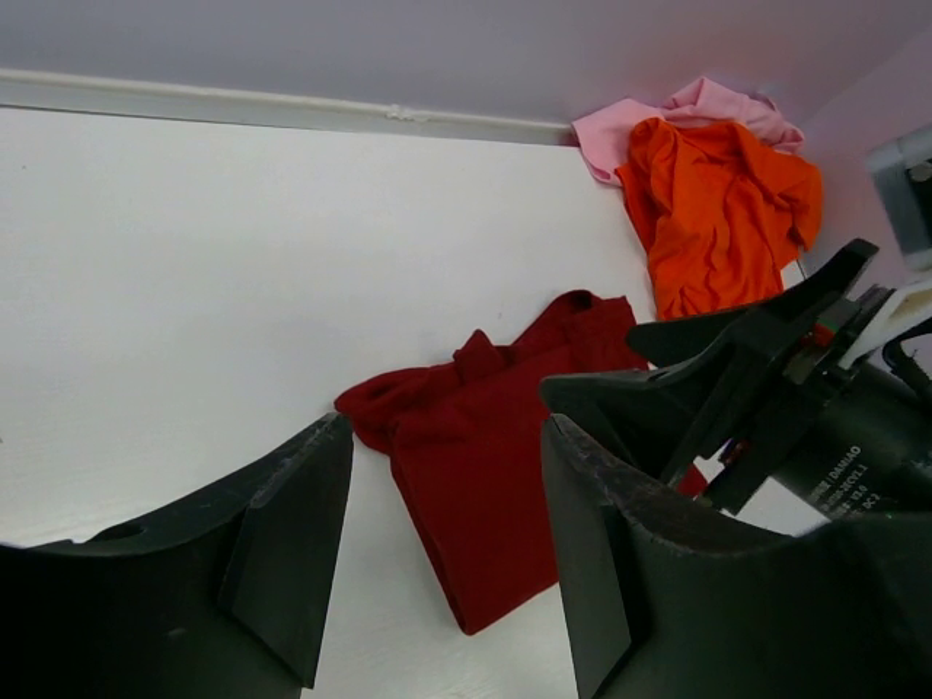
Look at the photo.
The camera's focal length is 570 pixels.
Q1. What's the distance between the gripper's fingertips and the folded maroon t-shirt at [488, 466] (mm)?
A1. about 291 mm

